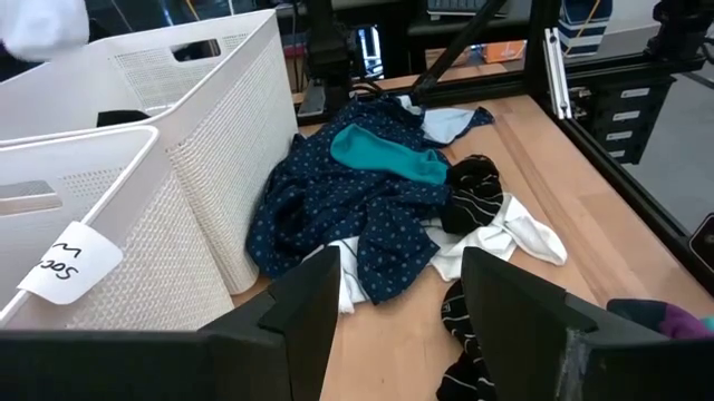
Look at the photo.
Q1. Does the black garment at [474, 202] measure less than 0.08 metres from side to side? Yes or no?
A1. yes

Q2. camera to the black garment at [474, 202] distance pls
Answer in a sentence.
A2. In camera coordinates, the black garment at [474, 202] has a depth of 0.443 metres.

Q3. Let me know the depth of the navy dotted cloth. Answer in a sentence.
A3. The navy dotted cloth has a depth from the camera of 0.502 metres.

